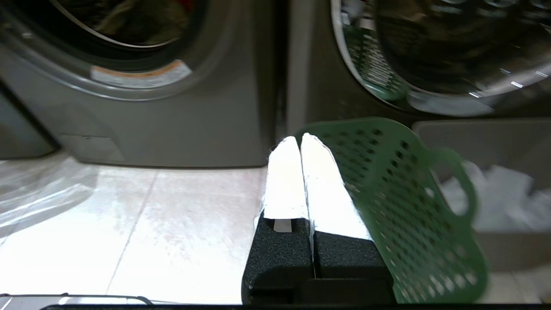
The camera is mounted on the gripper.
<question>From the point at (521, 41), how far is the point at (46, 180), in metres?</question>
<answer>1.273 m</answer>
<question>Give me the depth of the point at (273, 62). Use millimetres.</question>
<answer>633 mm</answer>
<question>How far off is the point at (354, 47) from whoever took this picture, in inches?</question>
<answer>20.7 in</answer>
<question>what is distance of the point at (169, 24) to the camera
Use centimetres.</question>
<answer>76.5 cm</answer>
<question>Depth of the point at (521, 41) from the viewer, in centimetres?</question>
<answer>50.1 cm</answer>
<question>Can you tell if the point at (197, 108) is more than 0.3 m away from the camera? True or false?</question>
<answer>True</answer>
